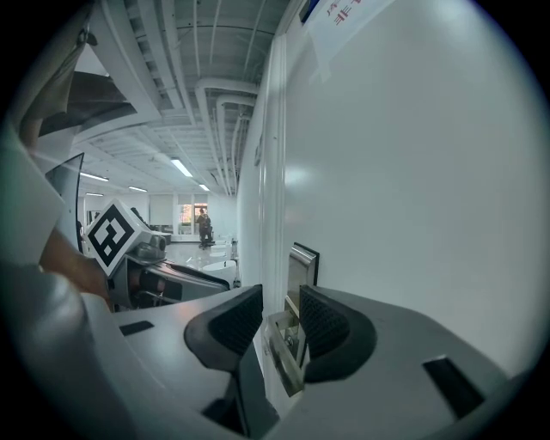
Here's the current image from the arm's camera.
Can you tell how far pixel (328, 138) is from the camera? That's 136 millimeters.
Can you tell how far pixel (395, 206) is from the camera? That's 73 millimeters.
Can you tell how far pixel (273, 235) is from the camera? That's 308 millimeters.
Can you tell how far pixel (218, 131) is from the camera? That's 1319 millimeters.
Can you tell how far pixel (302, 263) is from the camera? That's 177 millimeters.
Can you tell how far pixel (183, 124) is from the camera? That's 1136 millimeters.
